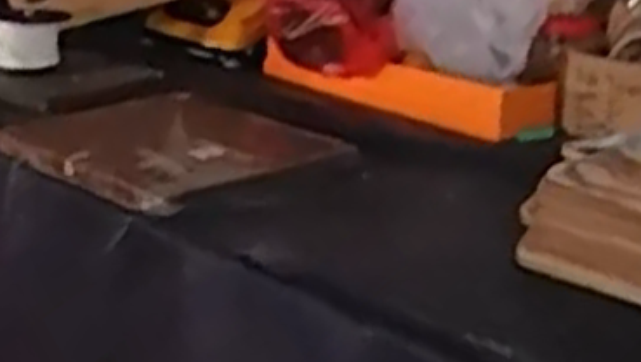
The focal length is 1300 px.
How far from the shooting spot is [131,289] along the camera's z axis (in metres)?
1.180

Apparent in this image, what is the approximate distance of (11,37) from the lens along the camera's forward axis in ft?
4.631

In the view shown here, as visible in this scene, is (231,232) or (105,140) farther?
(105,140)

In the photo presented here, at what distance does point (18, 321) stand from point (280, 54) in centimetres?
41.7

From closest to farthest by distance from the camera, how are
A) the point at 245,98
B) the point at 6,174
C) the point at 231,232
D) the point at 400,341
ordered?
the point at 400,341, the point at 231,232, the point at 6,174, the point at 245,98

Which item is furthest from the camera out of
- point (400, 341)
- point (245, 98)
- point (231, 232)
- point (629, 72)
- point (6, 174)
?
point (245, 98)

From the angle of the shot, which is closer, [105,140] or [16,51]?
[105,140]

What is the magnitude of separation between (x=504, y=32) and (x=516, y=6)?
3.2 cm

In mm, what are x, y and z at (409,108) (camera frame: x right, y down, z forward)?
(94, -77, 1385)

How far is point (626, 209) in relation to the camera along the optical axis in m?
0.935

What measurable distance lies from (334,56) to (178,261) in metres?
0.421

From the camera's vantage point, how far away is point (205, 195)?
107.4 centimetres

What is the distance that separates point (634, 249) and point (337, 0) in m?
0.521

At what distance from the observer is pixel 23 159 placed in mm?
1178

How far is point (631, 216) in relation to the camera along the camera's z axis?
0.930 m

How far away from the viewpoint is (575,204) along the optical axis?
3.207 ft

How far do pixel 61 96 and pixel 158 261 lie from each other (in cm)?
30.9

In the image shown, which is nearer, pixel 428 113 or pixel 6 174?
pixel 6 174

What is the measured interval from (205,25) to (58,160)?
1.592 ft

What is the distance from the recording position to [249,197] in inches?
41.07

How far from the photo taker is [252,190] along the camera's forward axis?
1055mm

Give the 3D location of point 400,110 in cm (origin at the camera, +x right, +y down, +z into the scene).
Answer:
(8.4, -7.4, 137.8)

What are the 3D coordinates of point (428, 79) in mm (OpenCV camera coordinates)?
(115, -109, 1398)
